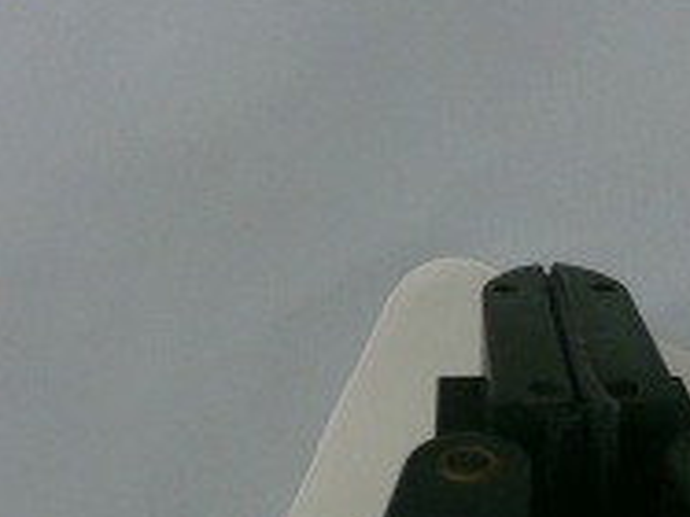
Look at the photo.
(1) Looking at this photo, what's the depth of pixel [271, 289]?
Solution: Roughly 6.6 in.
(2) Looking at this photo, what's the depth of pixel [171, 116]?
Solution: Roughly 7.3 in.
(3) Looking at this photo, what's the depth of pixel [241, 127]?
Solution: Roughly 7.0 in.
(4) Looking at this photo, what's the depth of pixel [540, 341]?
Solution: Roughly 3.4 in.
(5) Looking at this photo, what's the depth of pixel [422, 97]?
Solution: Roughly 6.4 in.
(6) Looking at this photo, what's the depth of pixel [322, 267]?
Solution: Roughly 6.4 in.
